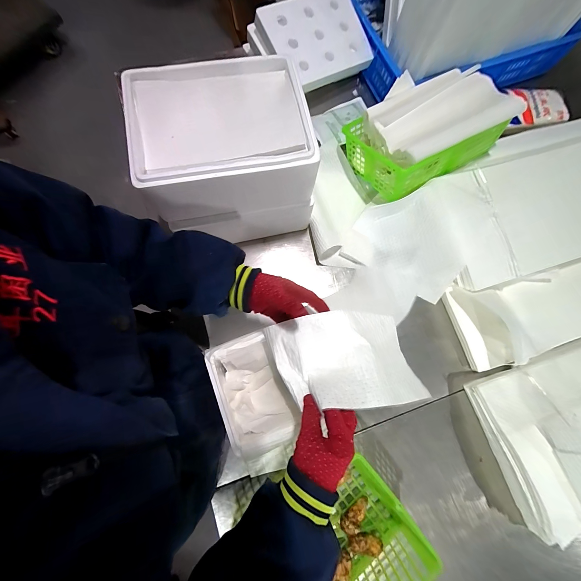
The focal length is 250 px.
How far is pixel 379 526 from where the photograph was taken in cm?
50.0

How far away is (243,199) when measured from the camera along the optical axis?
466 mm

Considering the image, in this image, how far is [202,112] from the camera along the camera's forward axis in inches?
19.88

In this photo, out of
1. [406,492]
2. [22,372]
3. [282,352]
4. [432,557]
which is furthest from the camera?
[406,492]

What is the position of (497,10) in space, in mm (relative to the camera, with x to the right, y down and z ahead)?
(439, -594, 535)

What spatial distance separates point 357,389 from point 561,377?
20.74 inches

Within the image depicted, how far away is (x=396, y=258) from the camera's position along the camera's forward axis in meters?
0.61

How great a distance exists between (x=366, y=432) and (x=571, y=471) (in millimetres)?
361

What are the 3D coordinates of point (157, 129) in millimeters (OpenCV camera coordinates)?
(-274, -333, 521)

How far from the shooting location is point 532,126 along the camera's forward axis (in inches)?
26.68

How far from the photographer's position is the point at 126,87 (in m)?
0.43

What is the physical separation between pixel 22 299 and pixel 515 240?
0.82 meters

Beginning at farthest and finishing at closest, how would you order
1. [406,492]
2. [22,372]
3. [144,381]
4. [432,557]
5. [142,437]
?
[406,492] → [432,557] → [144,381] → [142,437] → [22,372]

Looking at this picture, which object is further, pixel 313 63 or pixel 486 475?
pixel 313 63

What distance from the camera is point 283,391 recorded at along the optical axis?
43.8cm

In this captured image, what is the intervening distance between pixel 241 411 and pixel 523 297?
686 mm

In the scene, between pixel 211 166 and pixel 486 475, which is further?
pixel 486 475

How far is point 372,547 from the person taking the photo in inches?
18.36

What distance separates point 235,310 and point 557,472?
2.286 ft

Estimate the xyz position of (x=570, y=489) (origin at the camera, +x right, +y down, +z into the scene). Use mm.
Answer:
(515, 366, 464)

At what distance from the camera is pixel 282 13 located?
65.5cm

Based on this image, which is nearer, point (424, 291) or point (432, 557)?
point (432, 557)

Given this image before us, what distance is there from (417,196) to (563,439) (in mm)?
544
